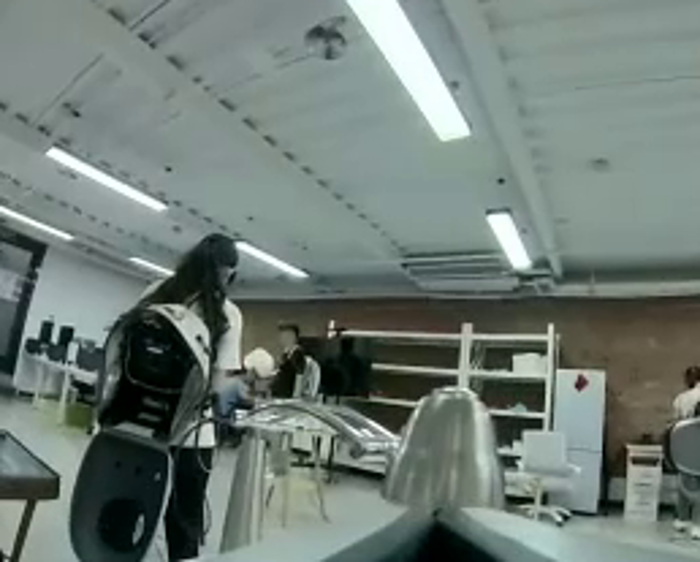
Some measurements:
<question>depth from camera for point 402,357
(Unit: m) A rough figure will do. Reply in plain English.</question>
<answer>In this image, the depth of point 402,357 is roughly 5.05 m.</answer>
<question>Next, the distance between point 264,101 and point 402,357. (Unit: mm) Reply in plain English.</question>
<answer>The direct distance between point 264,101 and point 402,357 works out to 3412 mm.</answer>
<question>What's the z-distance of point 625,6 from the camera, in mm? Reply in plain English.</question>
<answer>The distance from the camera to point 625,6 is 1455 mm.</answer>
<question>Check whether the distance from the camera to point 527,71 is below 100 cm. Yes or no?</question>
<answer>no</answer>
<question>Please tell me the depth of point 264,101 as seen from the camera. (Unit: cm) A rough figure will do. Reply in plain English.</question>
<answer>From where the picture was taken, point 264,101 is about 279 cm away.</answer>
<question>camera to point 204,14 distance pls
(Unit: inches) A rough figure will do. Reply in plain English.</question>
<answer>In camera coordinates, point 204,14 has a depth of 82 in.</answer>
